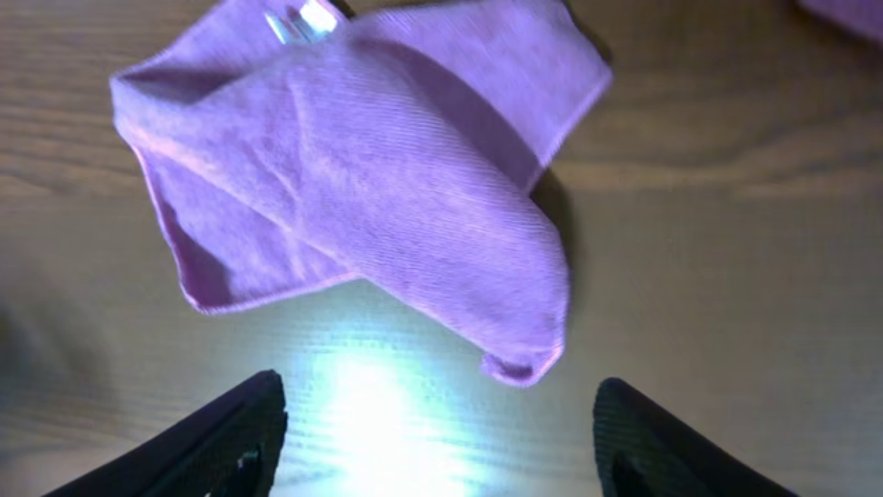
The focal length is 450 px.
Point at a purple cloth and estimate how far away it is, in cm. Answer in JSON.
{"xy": [345, 153], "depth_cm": 23.3}
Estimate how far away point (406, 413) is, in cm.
27.9
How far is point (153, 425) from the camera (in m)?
0.31
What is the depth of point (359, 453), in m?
0.29
